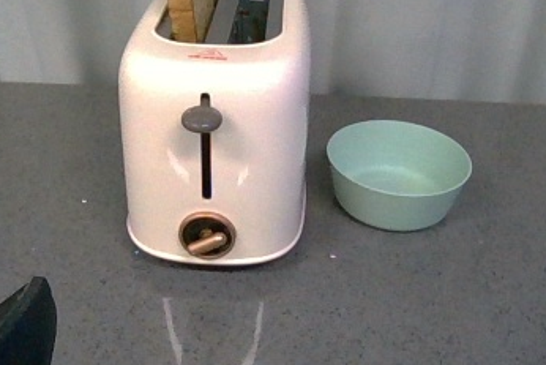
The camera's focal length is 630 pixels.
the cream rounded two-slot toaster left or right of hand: Left.
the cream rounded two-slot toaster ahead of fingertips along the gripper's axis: 27.0 cm.
